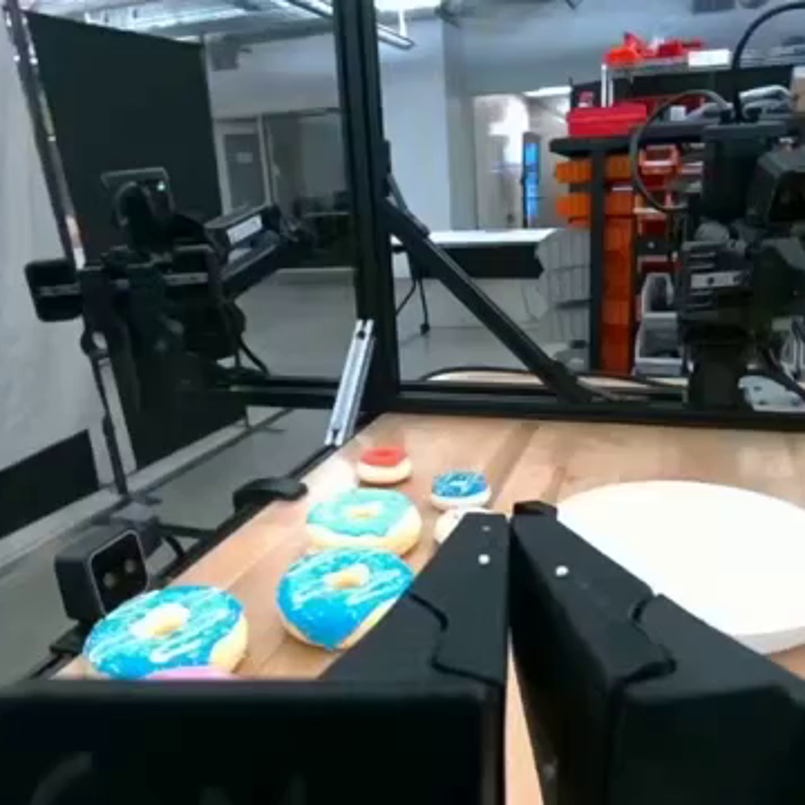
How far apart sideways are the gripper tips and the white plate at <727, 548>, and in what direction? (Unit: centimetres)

right: 18.3

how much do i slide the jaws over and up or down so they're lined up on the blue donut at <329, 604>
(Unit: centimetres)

left: 7.1; down: 19.3

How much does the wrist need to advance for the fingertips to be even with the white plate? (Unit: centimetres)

31.9

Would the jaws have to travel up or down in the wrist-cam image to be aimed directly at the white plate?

down

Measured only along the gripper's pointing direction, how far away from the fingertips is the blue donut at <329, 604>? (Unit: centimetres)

24.6

